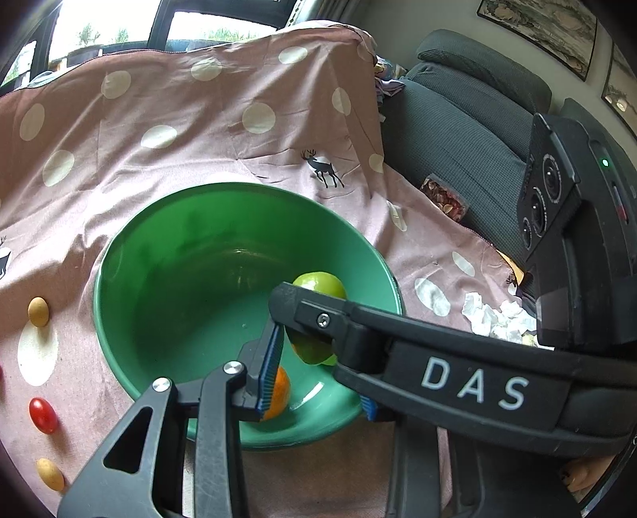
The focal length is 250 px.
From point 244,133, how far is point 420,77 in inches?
28.14

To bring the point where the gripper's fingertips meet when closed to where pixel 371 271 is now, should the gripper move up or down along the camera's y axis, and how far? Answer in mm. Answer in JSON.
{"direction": "up", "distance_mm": 26}

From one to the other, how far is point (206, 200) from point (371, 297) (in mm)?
162

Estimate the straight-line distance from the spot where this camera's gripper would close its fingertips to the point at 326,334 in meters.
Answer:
0.050

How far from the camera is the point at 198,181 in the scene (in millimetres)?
309

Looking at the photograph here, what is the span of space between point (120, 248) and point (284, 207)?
5.78 inches

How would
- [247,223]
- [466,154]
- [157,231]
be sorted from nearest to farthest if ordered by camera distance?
[157,231] → [247,223] → [466,154]

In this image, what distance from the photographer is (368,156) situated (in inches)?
20.88

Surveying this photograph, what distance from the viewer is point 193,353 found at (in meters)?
0.160

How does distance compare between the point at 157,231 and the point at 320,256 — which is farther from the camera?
the point at 320,256

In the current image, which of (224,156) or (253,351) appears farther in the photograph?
(224,156)

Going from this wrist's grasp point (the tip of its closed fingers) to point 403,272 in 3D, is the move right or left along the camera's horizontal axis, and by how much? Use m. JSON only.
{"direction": "right", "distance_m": 0.121}

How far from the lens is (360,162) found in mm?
509

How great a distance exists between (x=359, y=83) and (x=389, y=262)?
435 millimetres

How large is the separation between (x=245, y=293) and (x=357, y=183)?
0.349 m

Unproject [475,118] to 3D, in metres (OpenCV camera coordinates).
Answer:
(0.496, -0.453, 0.560)

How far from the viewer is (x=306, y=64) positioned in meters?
0.405

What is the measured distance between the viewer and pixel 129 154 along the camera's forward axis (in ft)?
0.891

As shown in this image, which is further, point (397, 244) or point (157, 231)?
point (397, 244)

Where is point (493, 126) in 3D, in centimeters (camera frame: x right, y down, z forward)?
(54.5, -42.2, 53.4)

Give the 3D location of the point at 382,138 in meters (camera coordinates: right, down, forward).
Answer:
(0.172, -0.331, 0.589)

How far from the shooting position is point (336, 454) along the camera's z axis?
0.452 ft

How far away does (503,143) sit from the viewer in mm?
512

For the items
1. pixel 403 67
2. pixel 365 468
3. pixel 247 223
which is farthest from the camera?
pixel 403 67

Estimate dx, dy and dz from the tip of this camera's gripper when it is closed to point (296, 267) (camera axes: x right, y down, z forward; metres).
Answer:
(-0.022, -0.028, 0.110)

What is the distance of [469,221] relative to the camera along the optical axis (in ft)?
1.651

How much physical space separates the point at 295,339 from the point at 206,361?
10.0 centimetres
